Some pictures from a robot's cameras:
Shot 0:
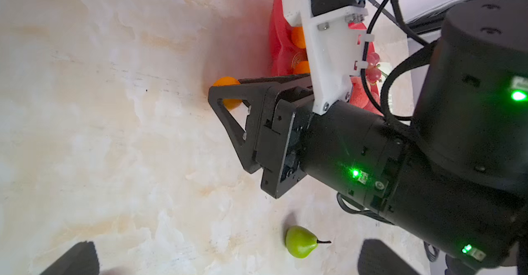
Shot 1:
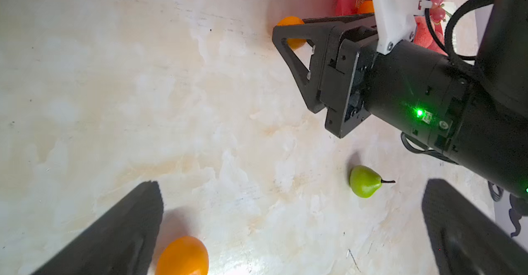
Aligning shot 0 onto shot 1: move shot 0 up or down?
up

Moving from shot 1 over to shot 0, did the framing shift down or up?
up

